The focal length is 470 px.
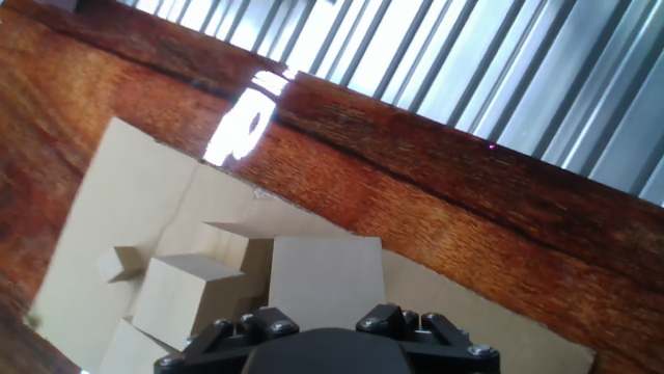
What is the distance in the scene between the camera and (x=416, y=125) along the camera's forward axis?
45.6 centimetres

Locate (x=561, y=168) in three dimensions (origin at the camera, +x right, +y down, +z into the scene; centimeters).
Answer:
(19.5, -1.2, 40.6)

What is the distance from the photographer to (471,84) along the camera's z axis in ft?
1.45

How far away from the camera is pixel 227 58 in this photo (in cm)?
54.5

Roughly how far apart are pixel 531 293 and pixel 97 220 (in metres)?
0.50

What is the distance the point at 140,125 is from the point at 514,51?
433mm

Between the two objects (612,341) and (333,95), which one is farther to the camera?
(333,95)

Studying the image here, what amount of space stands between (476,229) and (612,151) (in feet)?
0.42

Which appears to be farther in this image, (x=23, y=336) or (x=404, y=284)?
(x=23, y=336)

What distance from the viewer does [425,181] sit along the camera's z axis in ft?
1.46

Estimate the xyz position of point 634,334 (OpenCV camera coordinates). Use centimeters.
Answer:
(23.8, 12.0, 37.3)

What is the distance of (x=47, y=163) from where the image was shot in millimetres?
631

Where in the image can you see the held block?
(326, 272)

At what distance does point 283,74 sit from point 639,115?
1.114 ft

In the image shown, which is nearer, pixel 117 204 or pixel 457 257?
pixel 457 257

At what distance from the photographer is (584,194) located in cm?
39.7

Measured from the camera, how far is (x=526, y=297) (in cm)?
40.5

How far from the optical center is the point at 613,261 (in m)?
0.38
